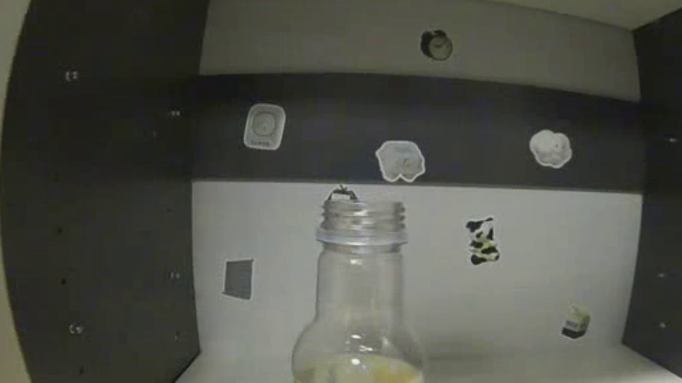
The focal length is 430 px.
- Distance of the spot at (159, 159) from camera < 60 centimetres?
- yep
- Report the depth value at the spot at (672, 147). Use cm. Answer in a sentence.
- It's about 33.0 centimetres away.
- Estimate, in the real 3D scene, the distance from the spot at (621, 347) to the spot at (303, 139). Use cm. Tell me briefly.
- About 42.9 centimetres, straight-line.
